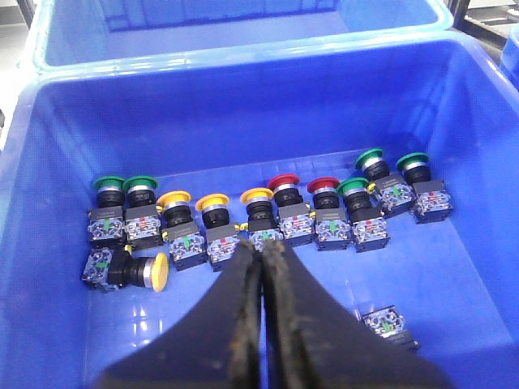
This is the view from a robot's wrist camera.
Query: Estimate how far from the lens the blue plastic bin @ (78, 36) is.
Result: 49.8 cm.
